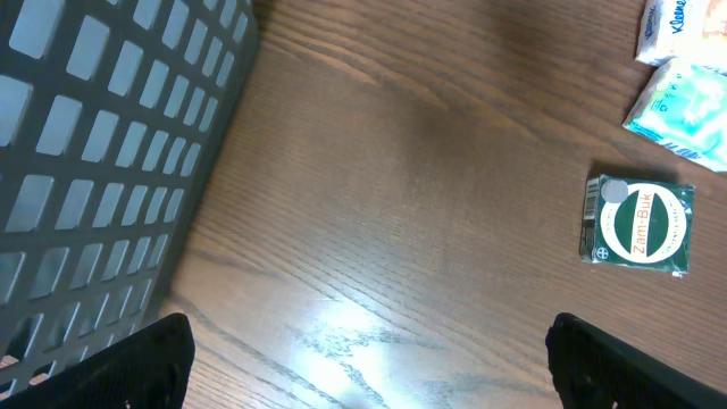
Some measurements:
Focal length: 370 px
Operator: camera to the green round-label Zam-Buk box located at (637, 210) distance pls
Robot: 25.6 cm.
Operator: camera to the teal packet located at (677, 115) distance pls
Robot: 25.3 cm.
Operator: Should you shift left or right to be lined up with the teal packet located at (677, 115)?
Robot: Right.
Operator: How far left/right must the TCP travel to sit in line with the green round-label Zam-Buk box?
Robot: 19.1 cm right.
Operator: How far do you have to raise or lower the gripper, in its own frame, to point straight at the teal packet located at (677, 115)?
Robot: 1.7 cm up.
